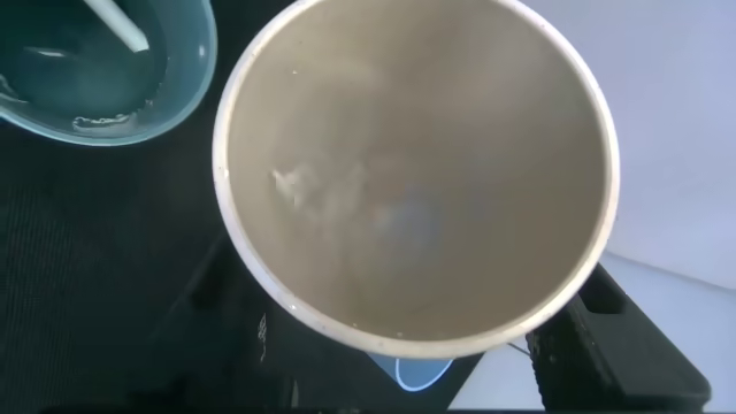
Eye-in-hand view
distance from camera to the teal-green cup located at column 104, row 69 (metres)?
0.181
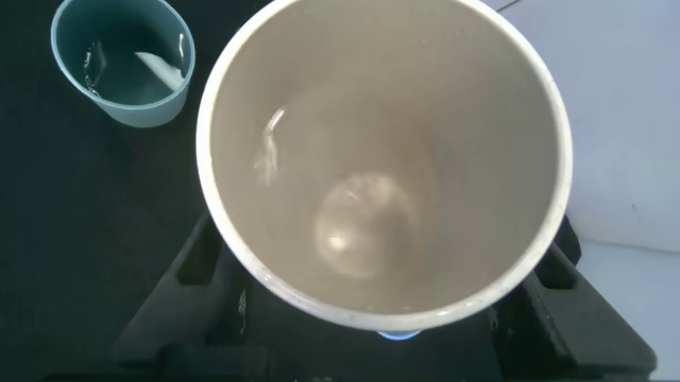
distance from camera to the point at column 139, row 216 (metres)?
0.290
